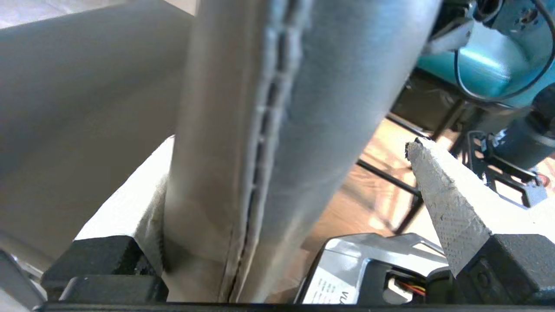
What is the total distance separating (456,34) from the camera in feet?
0.964

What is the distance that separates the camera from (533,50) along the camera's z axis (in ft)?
1.964

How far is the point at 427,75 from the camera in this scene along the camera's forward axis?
65.7cm

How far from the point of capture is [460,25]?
291 mm
